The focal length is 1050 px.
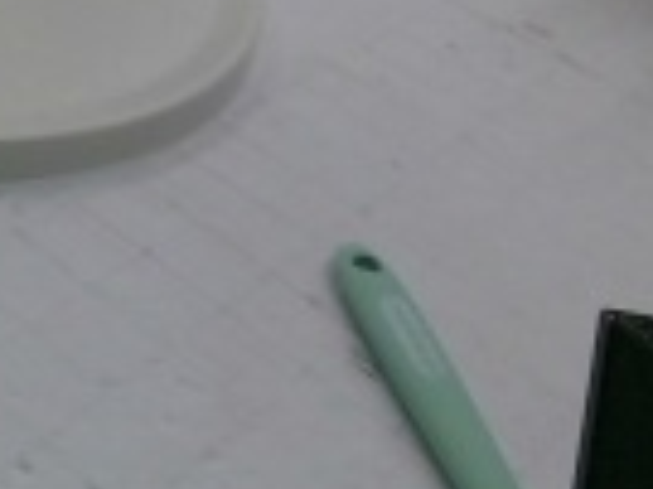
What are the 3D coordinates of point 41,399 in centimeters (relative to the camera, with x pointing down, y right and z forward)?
(3.1, -5.7, 20.2)

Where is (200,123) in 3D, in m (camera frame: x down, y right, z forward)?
(-0.033, -0.035, 0.292)

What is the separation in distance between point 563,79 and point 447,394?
0.18m

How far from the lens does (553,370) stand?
259mm

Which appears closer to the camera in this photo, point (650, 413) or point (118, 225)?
point (650, 413)

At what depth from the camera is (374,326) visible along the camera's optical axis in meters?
0.24

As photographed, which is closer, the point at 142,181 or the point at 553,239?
the point at 142,181

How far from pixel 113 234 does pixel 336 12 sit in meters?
0.15

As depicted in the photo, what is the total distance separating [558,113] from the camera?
358 mm

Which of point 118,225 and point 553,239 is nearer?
point 118,225

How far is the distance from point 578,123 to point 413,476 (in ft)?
0.56

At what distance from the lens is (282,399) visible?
8.81 inches

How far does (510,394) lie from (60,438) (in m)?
0.10

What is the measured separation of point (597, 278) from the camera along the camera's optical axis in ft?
0.96

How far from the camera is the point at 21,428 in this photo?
0.641 ft

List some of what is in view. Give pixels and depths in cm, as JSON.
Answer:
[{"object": "brush handle", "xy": [466, 452], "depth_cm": 22.0}]

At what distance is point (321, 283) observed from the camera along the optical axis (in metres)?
0.26

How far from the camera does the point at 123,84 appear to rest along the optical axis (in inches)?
10.93
